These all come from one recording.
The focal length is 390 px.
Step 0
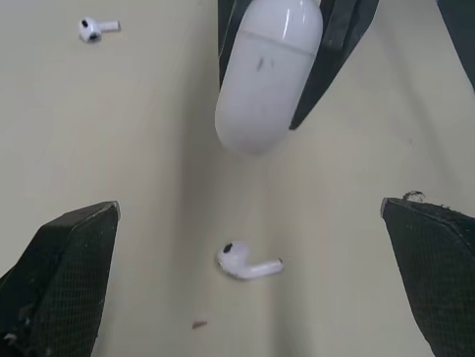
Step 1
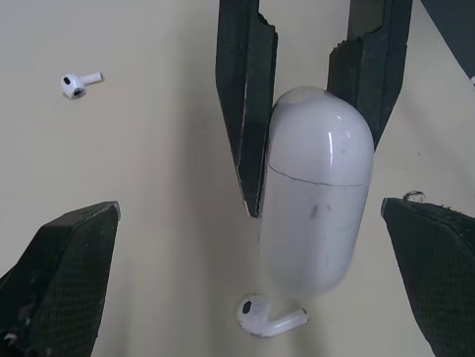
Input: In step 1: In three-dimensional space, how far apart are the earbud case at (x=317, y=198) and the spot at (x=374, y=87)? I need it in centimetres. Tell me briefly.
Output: 3.7 centimetres or so.
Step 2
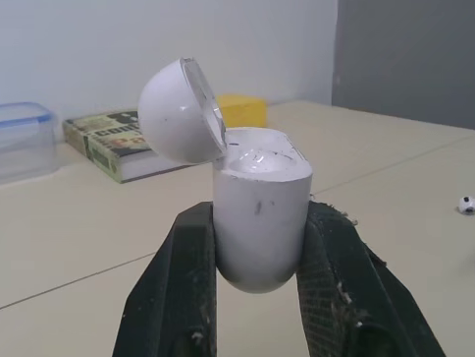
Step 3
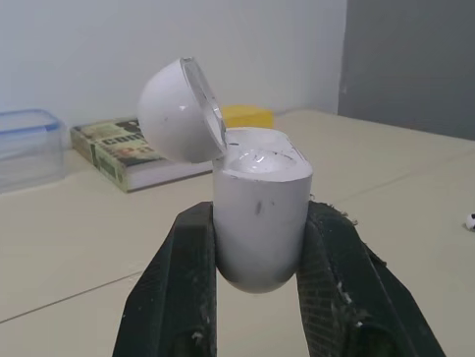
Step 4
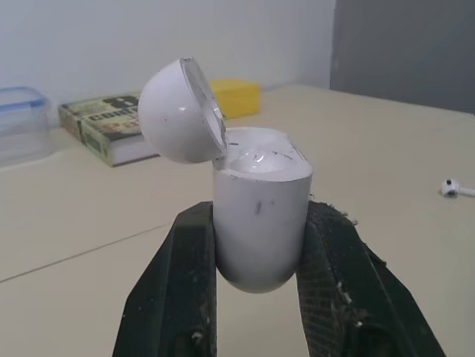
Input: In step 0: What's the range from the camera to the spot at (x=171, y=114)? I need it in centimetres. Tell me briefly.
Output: Depth: 24.1 centimetres.
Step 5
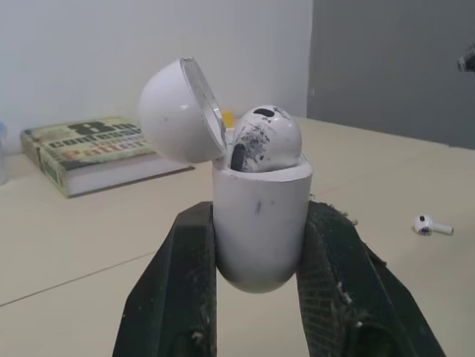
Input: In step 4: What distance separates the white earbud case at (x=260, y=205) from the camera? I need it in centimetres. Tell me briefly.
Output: 7.4 centimetres, roughly.
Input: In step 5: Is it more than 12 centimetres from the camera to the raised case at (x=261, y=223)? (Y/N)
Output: N
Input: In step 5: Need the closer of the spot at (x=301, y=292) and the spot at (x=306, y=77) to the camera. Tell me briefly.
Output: The spot at (x=301, y=292), I think.
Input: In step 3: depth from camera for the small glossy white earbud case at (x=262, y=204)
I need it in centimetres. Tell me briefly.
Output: Somewhere near 7.4 centimetres.
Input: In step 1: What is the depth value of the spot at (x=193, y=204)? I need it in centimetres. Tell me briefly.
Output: Somewhere near 21.3 centimetres.
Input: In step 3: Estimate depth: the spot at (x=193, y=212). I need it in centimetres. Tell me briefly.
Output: 8.8 centimetres or so.
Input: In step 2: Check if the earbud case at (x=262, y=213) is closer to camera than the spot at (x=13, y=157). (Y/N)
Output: Y
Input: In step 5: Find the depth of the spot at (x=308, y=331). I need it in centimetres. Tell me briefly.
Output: About 7.9 centimetres from the camera.
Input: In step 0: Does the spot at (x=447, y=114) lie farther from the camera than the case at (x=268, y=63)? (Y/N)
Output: Y
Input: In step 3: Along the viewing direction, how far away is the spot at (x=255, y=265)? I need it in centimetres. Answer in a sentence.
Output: The depth is 7.9 centimetres.
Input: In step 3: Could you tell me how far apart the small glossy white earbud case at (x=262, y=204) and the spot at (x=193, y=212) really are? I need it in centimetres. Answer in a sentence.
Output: My estimate is 2.1 centimetres.
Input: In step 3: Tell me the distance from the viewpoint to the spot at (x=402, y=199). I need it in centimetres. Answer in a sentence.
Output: Its depth is about 41.9 centimetres.
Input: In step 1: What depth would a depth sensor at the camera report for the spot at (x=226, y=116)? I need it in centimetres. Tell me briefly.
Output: Depth: 9.9 centimetres.
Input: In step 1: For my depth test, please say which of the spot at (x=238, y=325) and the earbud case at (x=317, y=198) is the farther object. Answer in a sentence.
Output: The spot at (x=238, y=325) is more distant.
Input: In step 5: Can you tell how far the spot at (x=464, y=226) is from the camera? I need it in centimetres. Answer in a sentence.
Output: It's roughly 34.6 centimetres from the lens.
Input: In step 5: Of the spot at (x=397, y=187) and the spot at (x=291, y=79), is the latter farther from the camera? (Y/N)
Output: Y
